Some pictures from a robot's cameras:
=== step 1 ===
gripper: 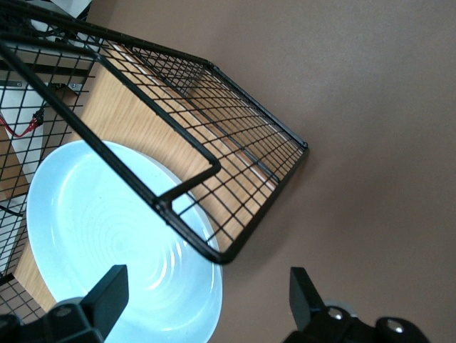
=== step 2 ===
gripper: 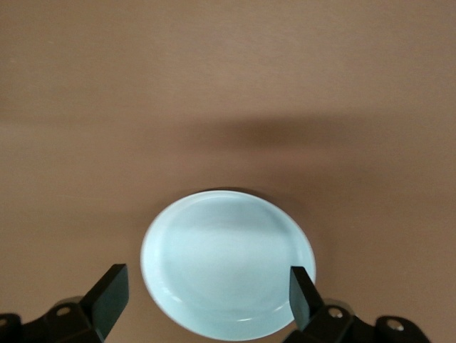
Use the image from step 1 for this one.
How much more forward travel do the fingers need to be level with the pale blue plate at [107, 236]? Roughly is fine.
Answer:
The pale blue plate at [107, 236] is 68 millimetres ahead.
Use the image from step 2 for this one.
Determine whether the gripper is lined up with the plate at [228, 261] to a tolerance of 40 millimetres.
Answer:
No.
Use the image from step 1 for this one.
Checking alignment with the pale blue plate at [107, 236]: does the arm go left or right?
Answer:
Left, no doubt.
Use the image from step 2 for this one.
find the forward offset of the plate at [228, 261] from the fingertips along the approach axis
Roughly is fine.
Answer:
The plate at [228, 261] is 135 millimetres ahead.
